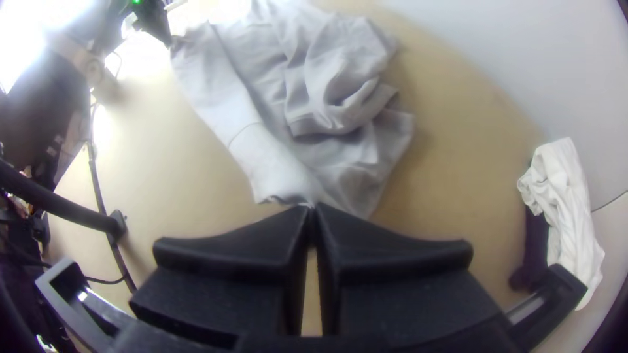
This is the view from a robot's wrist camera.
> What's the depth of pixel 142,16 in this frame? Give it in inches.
11.0in
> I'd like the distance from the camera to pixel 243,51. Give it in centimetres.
36.1cm
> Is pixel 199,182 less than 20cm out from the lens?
nope
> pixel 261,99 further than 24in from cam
nope
